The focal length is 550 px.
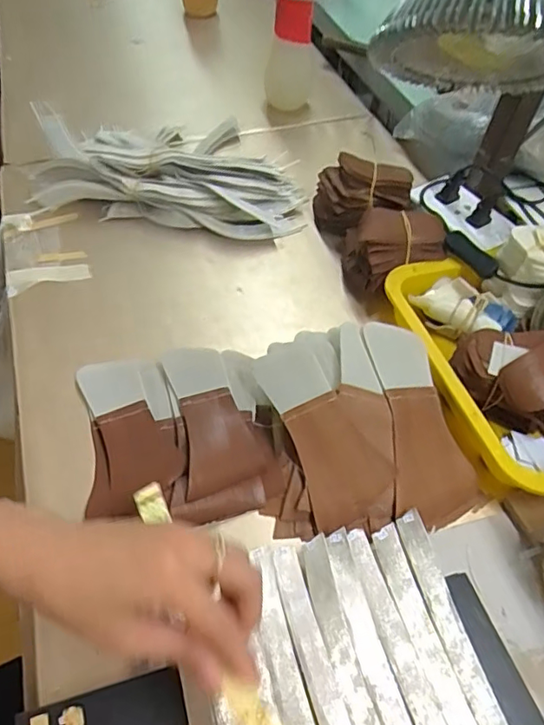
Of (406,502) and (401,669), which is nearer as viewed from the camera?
(401,669)

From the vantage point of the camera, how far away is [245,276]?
59.3 cm

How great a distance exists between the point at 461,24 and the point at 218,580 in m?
0.270

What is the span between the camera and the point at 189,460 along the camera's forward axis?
426mm

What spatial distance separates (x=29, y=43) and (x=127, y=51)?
0.151 m

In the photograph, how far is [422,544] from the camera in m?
0.405

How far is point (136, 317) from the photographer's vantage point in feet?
1.768

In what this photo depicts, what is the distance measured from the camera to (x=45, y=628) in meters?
0.349

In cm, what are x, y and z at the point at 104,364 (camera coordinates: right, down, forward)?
(-15.5, 0.2, 50.2)

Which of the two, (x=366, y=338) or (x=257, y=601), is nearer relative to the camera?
(x=257, y=601)

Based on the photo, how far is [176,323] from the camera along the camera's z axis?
0.535 meters

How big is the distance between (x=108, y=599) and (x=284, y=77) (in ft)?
2.559

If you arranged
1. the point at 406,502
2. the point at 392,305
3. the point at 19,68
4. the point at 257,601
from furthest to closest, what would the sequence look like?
the point at 19,68, the point at 392,305, the point at 406,502, the point at 257,601

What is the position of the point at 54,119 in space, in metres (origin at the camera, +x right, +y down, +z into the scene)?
(-0.251, -0.281, 0.625)

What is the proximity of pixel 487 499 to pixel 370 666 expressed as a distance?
0.175 m

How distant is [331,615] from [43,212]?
1.740 feet

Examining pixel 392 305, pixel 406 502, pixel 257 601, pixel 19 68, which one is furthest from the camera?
pixel 19 68

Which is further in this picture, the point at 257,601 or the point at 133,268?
the point at 133,268

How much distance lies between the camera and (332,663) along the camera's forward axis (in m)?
0.348

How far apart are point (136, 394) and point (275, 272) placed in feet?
0.689

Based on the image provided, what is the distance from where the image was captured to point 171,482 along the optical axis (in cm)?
42.0

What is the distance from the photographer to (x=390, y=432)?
0.441 meters

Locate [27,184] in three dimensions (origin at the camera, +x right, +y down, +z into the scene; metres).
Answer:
(-0.296, -0.215, 0.652)
